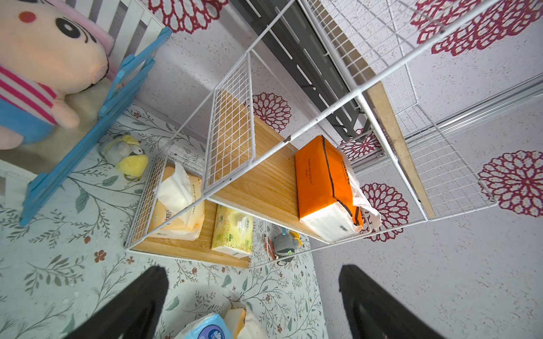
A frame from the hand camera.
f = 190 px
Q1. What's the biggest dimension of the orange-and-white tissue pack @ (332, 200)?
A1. 17.5 centimetres

